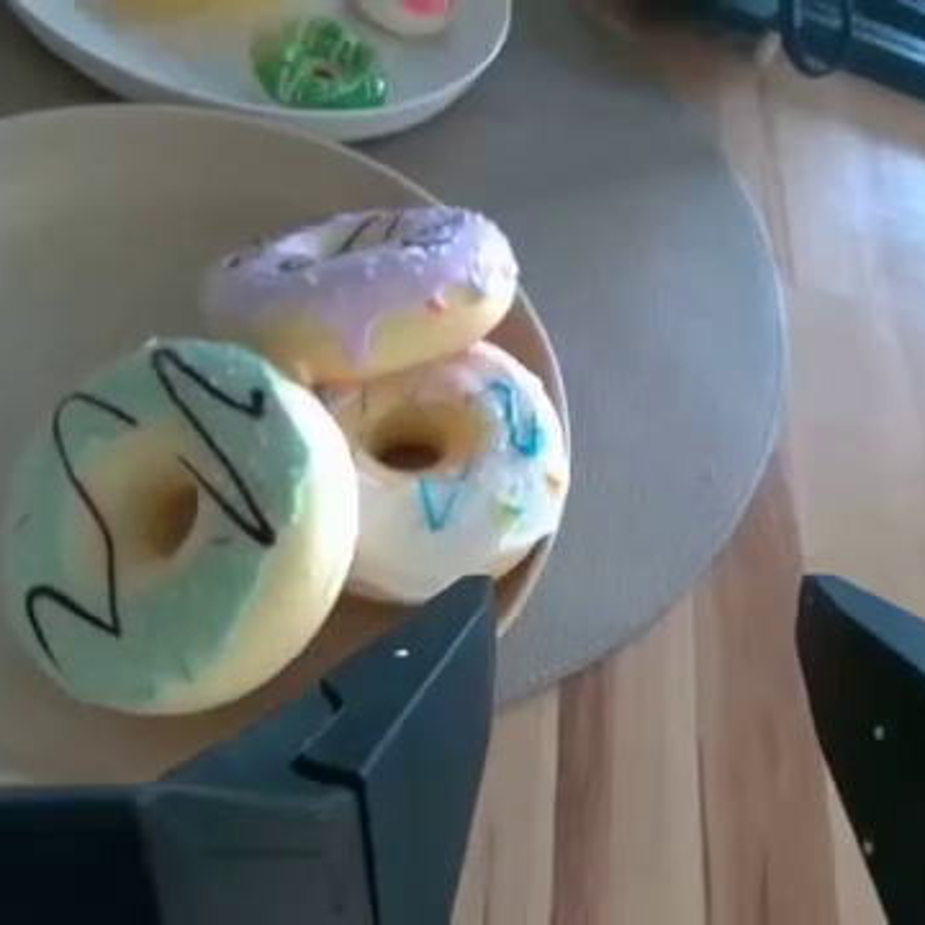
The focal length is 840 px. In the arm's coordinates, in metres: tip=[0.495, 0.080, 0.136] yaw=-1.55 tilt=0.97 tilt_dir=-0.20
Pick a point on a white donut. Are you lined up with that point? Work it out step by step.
White donut: pixel (453, 463)
Going straight down, the gripper lands at: (469, 806)
Error right in the image: about -0.018 m
Error up in the image: about 0.072 m
Image right, in the arm's axes = (cos(yaw), sin(yaw)) = (cos(-1.55), sin(-1.55)) = (0.021, -1.000)
Image up, in the arm's axes = (-sin(yaw), cos(yaw)) = (1.000, 0.021)
Move = error right * image right + error up * image up = -0.018 * (0.021, -1.000) + 0.072 * (1.000, 0.021) = (0.072, 0.020) m
Goal = tip + move = (0.495, 0.080) + (0.072, 0.020) = (0.567, 0.100) m
Distance to move = sqrt(0.072^2 + 0.020^2) = 0.075 m
Lined up (within 0.02 m)? 0.075 >= 0.02, so no
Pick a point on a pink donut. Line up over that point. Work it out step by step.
Pink donut: pixel (376, 258)
Going straight down, the gripper lands at: (469, 806)
Error right in the image: about -0.046 m
Error up in the image: about 0.107 m
Image right, in the arm's axes = (cos(yaw), sin(yaw)) = (cos(-1.55), sin(-1.55)) = (0.021, -1.000)
Image up, in the arm's axes = (-sin(yaw), cos(yaw)) = (1.000, 0.021)
Move = error right * image right + error up * image up = -0.046 * (0.021, -1.000) + 0.107 * (1.000, 0.021) = (0.106, 0.048) m
Goal = tip + move = (0.495, 0.080) + (0.106, 0.048) = (0.601, 0.128) m
Distance to move = sqrt(0.106^2 + 0.048^2) = 0.116 m
Lined up before moving (within 0.02 m)? 0.116 >= 0.02, so no
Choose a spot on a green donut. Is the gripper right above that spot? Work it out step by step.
Green donut: pixel (168, 525)
Going straight down, the gripper lands at: (469, 806)
Error right in the image: about -0.079 m
Error up in the image: about 0.043 m
Image right, in the arm's axes = (cos(yaw), sin(yaw)) = (cos(-1.55), sin(-1.55)) = (0.021, -1.000)
Image up, in the arm's axes = (-sin(yaw), cos(yaw)) = (1.000, 0.021)
Move = error right * image right + error up * image up = -0.079 * (0.021, -1.000) + 0.043 * (1.000, 0.021) = (0.041, 0.080) m
Goal = tip + move = (0.495, 0.080) + (0.041, 0.080) = (0.536, 0.160) m
Distance to move = sqrt(0.041^2 + 0.080^2) = 0.090 m
Lined up (within 0.02 m)? 0.090 >= 0.02, so no
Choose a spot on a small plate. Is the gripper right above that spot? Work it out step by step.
Small plate: pixel (471, 60)
Going straight down, the gripper lands at: (469, 806)
Error right in the image: about -0.026 m
Error up in the image: about 0.275 m
Image right, in the arm's axes = (cos(yaw), sin(yaw)) = (cos(-1.55), sin(-1.55)) = (0.021, -1.000)
Image up, in the arm's axes = (-sin(yaw), cos(yaw)) = (1.000, 0.021)
Move = error right * image right + error up * image up = -0.026 * (0.021, -1.000) + 0.275 * (1.000, 0.021) = (0.274, 0.032) m
Goal = tip + move = (0.495, 0.080) + (0.274, 0.032) = (0.769, 0.112) m
Distance to move = sqrt(0.274^2 + 0.032^2) = 0.276 m
Lined up (within 0.02 m)? 0.276 >= 0.02, so no
